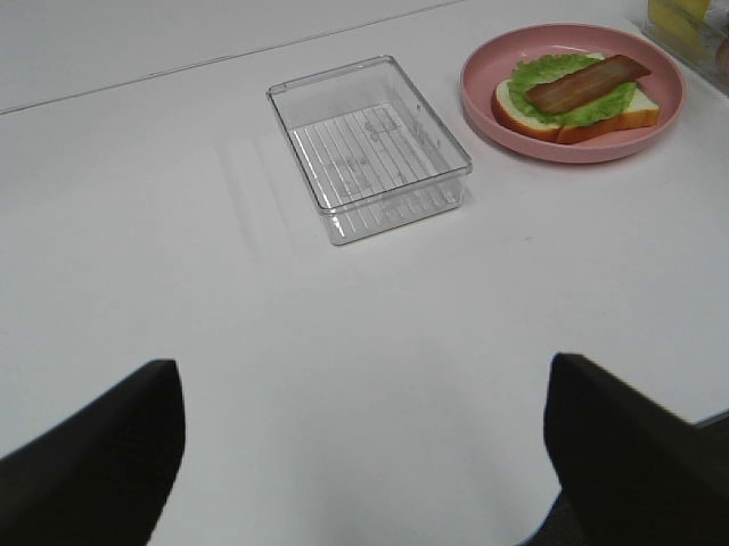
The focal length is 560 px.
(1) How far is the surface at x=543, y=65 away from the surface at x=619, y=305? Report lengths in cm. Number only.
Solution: 28.1
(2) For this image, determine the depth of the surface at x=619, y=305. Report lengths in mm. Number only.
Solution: 418
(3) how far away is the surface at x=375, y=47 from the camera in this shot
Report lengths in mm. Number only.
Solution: 678
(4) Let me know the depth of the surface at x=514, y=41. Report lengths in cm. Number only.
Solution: 62.2
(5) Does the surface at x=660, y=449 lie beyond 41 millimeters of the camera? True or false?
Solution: True.
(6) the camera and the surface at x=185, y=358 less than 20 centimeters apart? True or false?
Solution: False.
